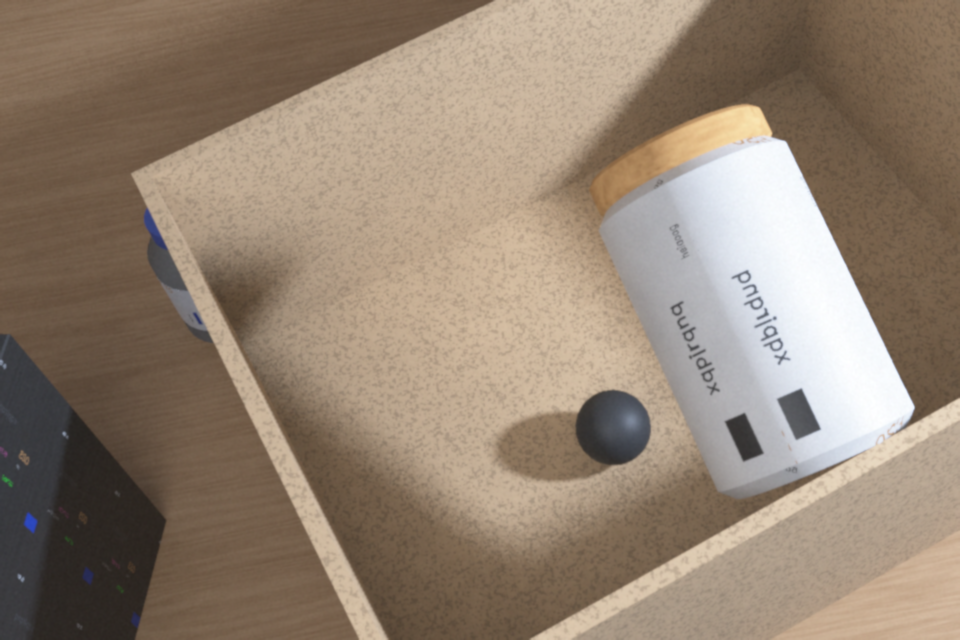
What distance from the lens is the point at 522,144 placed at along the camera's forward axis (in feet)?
2.450

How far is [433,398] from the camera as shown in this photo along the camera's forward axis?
73.7cm

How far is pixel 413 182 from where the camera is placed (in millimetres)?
725

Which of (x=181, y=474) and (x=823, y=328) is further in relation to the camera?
(x=181, y=474)

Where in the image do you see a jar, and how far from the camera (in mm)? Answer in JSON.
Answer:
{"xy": [747, 302], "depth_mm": 514}

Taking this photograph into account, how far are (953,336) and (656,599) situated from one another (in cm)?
30.5

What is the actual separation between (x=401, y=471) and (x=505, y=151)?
0.189m

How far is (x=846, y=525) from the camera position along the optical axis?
555 mm

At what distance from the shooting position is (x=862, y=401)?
0.510m

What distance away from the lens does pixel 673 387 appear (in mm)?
549

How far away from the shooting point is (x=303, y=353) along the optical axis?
76.1 cm

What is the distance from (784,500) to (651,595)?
6.4cm

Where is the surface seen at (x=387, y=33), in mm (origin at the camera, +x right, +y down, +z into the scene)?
(-62, -193, 885)

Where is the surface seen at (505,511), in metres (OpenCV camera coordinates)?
(0.014, 0.102, 0.697)

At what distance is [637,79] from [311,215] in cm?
20.4

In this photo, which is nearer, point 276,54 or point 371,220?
point 371,220

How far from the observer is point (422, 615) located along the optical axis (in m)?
0.673

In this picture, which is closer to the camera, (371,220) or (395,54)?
(395,54)
